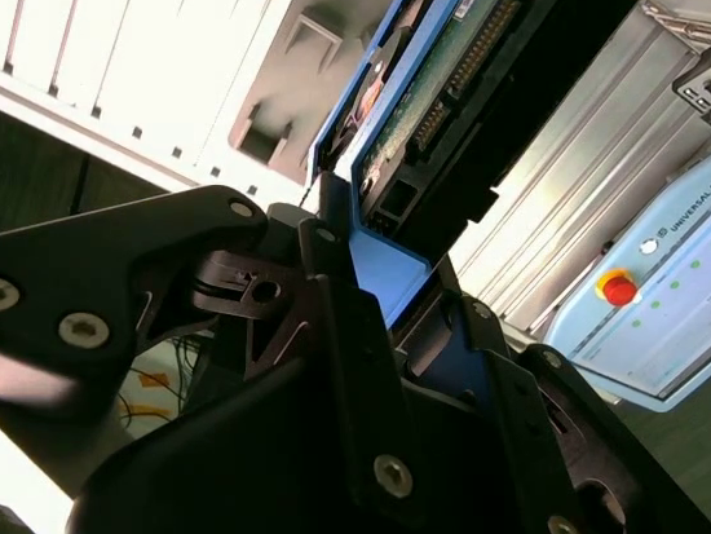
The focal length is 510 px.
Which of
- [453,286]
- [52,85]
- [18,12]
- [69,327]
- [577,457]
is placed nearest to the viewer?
[69,327]

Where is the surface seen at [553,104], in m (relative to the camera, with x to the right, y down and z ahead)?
(0.044, -0.036, 0.114)

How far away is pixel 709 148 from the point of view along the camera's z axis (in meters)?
0.480

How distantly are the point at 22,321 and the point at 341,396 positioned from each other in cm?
4.4

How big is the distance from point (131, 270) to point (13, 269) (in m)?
0.016

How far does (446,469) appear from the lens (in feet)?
0.262

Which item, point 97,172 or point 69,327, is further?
point 97,172

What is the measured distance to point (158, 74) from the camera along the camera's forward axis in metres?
0.446

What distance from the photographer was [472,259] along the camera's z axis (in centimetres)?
55.5

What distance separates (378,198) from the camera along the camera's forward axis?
0.131 m

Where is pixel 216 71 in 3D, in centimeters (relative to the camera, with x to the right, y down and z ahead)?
(-12.3, -17.3, 44.6)

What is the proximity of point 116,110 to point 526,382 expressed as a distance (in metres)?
0.472

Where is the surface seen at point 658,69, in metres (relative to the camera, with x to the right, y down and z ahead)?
(0.268, -0.175, 0.457)

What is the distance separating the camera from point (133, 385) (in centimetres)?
156.2

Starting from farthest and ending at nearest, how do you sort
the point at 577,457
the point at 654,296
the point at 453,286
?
the point at 654,296 → the point at 453,286 → the point at 577,457

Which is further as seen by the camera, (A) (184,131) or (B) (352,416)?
(A) (184,131)

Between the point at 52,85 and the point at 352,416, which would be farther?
the point at 52,85

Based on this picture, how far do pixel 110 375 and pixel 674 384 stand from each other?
27.81 inches

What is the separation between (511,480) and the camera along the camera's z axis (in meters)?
0.078

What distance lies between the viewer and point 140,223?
0.090 m

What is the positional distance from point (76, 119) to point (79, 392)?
0.485m

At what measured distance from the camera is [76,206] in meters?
1.353
